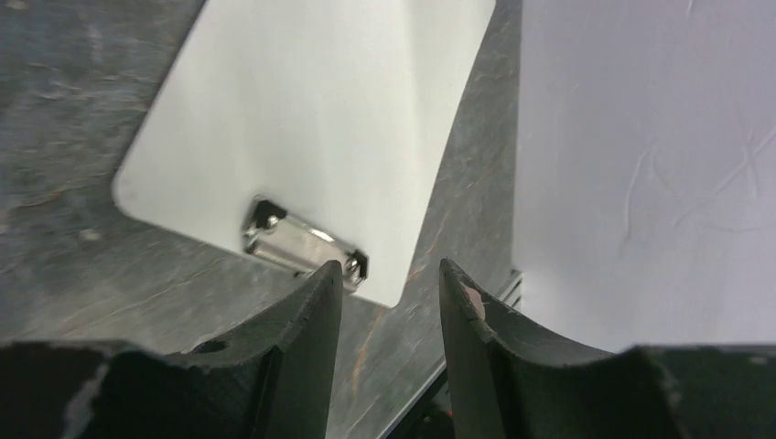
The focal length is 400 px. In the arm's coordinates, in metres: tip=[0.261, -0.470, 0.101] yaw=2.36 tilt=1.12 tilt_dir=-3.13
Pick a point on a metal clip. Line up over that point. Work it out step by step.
Metal clip: pixel (284, 241)
Going straight down, the gripper lands at: (248, 240)
Gap right in the image ≈ 0.022 m
Gap up in the image ≈ -0.005 m
Image right, in the arm's axes = (cos(yaw), sin(yaw)) = (cos(2.36), sin(2.36)) = (-0.710, 0.704)
Image up, in the arm's axes = (-sin(yaw), cos(yaw)) = (-0.704, -0.710)
Move = gap right × image right + gap up × image up = 0.022 × (-0.710, 0.704) + (-0.005) × (-0.704, -0.710) = (-0.012, 0.019) m
Target = tip + move = (0.261, -0.470) + (-0.012, 0.019) = (0.249, -0.451) m
Distance to move = √((-0.012)² + 0.019²) = 0.022 m
Lined up before the move (within 0.02 m)? 0.022 ≥ 0.02, so no
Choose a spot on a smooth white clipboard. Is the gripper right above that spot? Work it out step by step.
Smooth white clipboard: pixel (303, 112)
Going straight down, the gripper lands at: (248, 240)
Gap right in the image ≈ 0.038 m
Gap up in the image ≈ 0.065 m
Image right, in the arm's axes = (cos(yaw), sin(yaw)) = (cos(2.36), sin(2.36)) = (-0.710, 0.704)
Image up, in the arm's axes = (-sin(yaw), cos(yaw)) = (-0.704, -0.710)
Move = gap right × image right + gap up × image up = 0.038 × (-0.710, 0.704) + 0.065 × (-0.704, -0.710) = (-0.073, -0.019) m
Target = tip + move = (0.261, -0.470) + (-0.073, -0.019) = (0.188, -0.489) m
Distance to move = √((-0.073)² + (-0.019)²) = 0.075 m
Lined up (within 0.02 m)? 0.075 ≥ 0.02, so no
